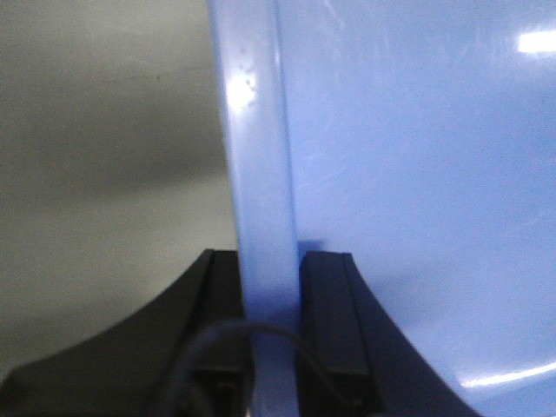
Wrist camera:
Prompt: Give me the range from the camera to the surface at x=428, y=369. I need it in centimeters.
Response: 7.1 cm

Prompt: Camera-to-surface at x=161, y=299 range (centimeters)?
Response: 8.5 cm

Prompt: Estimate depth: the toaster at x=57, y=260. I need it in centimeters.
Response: no toaster in view

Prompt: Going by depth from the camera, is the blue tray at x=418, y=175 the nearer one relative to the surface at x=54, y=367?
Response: no

